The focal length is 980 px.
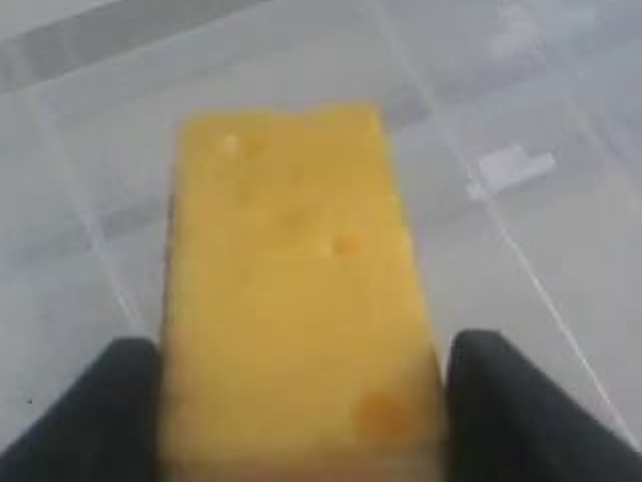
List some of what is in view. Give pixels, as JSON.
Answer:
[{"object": "yellow sponge", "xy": [299, 318]}]

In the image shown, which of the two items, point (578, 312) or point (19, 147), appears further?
point (578, 312)

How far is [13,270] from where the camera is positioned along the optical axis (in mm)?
294

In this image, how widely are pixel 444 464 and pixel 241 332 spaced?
2.8 cm

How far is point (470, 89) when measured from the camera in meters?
0.286

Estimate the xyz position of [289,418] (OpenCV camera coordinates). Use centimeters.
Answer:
(-0.3, 2.0, 11.2)

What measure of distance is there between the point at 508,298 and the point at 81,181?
152mm

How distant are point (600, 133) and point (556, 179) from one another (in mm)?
25

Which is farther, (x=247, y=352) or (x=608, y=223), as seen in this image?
(x=608, y=223)

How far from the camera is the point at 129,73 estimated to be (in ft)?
0.866

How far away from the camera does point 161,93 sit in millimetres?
266

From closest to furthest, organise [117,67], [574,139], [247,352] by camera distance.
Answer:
1. [247,352]
2. [117,67]
3. [574,139]

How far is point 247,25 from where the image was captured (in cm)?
26.4

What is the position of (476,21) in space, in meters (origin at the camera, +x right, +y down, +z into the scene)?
(0.042, -0.060, 0.267)

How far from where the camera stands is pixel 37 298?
12.14 inches

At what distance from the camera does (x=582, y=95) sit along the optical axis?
12.08 inches

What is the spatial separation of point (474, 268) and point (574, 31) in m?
0.098

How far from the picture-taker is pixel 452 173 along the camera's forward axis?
1.052ft
